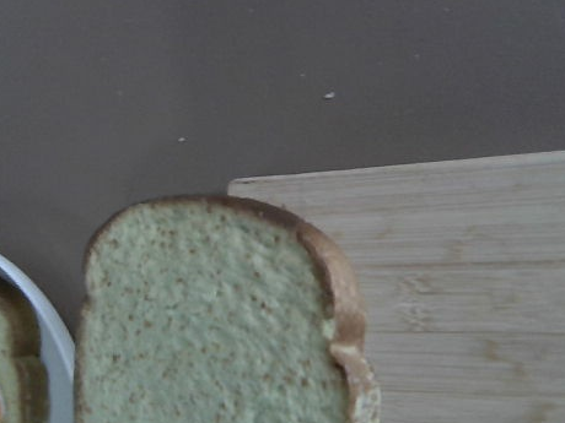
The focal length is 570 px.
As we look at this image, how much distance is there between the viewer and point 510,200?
0.700 ft

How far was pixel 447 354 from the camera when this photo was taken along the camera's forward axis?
0.22 metres

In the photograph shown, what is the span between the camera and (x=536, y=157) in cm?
21.1

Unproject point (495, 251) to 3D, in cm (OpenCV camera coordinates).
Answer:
(7.9, 1.5, 21.5)

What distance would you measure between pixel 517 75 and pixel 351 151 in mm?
72

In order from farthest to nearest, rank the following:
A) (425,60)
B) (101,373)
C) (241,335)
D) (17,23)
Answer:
1. (17,23)
2. (425,60)
3. (101,373)
4. (241,335)

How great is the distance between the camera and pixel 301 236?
0.14m

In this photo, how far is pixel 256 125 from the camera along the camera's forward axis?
10.24 inches

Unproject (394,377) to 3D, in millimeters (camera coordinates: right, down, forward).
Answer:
(43, 64, 223)

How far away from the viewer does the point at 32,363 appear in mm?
276

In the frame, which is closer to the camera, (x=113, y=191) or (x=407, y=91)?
(x=407, y=91)

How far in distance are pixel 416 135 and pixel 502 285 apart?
69mm

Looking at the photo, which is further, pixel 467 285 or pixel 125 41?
pixel 125 41

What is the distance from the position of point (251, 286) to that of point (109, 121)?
0.17 metres

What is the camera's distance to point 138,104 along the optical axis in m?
0.28

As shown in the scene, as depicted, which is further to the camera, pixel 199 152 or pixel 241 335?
pixel 199 152

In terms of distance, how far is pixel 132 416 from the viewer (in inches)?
6.32

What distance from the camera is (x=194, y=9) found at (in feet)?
0.87

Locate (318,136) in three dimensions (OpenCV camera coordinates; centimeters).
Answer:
(1.6, -3.3, 25.1)

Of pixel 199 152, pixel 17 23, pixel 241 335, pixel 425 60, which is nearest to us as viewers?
pixel 241 335

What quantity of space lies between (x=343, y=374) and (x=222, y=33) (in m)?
0.18

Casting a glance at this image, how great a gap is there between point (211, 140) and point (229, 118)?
0.01 m
